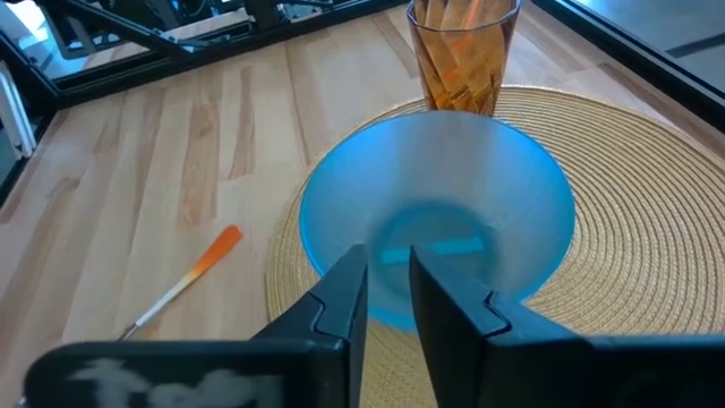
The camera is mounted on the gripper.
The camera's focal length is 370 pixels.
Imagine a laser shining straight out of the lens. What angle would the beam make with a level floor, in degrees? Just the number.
50
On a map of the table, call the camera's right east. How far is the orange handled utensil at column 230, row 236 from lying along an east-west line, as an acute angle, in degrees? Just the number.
54
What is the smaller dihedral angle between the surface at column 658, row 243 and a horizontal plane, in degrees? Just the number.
2
